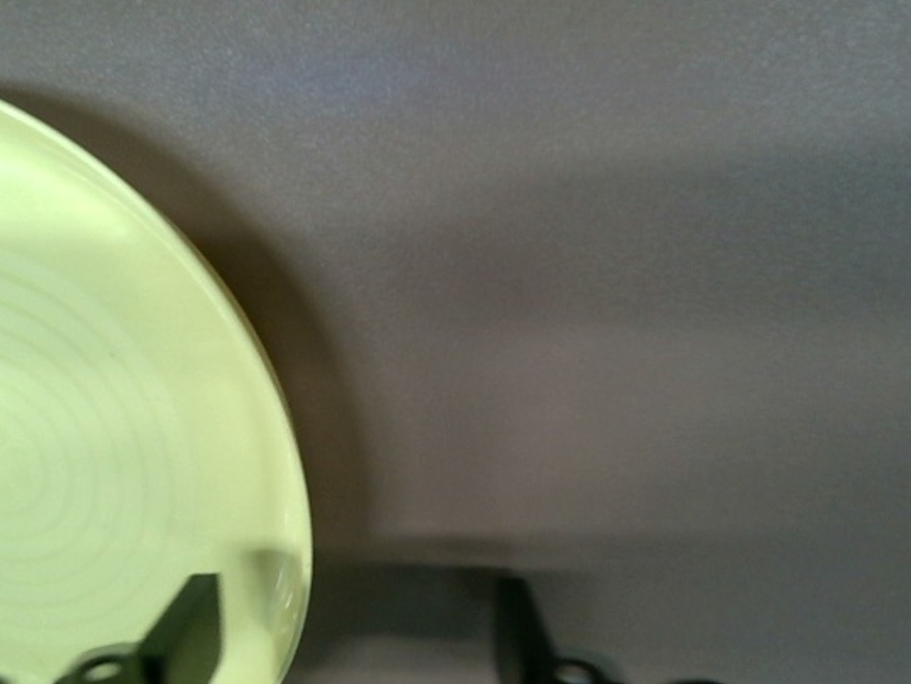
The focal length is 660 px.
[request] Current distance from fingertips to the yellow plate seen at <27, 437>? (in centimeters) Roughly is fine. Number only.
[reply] 9
